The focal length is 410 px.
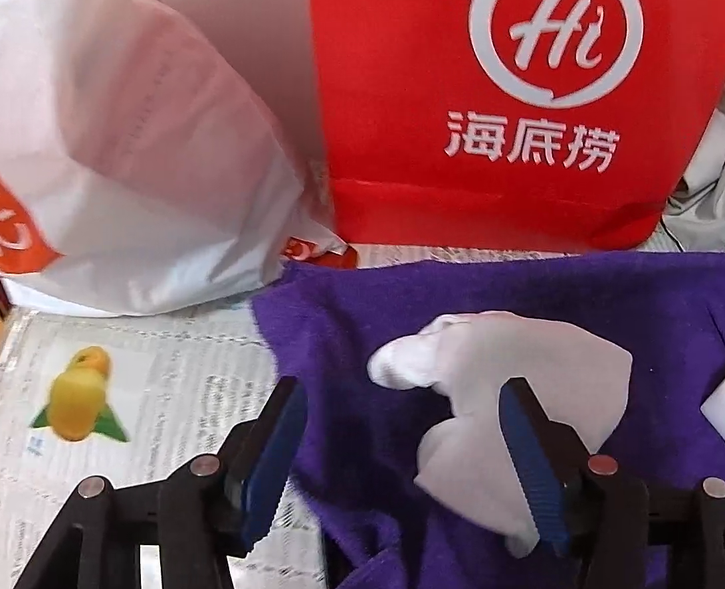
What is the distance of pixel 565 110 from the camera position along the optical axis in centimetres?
17.0

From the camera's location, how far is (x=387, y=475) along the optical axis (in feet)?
0.578

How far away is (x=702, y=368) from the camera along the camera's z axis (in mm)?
196

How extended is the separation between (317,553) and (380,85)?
0.728ft

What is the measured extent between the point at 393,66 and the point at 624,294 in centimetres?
19.3

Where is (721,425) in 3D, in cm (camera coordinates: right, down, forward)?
(21.0, 8.2, 16.3)

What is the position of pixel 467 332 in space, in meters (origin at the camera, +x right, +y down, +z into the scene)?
(0.040, 0.015, 0.153)

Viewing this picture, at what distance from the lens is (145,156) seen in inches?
5.60

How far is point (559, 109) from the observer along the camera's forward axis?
17.0cm

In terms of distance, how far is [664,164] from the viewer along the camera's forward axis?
18.4 centimetres

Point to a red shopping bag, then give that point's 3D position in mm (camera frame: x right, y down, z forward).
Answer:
(510, 20), at (61, -119, 139)

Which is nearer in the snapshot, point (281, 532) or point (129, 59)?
point (129, 59)

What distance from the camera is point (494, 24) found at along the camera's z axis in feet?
0.467

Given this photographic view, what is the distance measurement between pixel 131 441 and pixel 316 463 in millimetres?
120

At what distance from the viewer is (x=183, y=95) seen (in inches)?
5.90

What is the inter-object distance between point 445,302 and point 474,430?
8.5 centimetres

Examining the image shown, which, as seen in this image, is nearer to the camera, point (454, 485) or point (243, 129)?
point (454, 485)

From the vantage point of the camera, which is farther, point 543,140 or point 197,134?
point 543,140
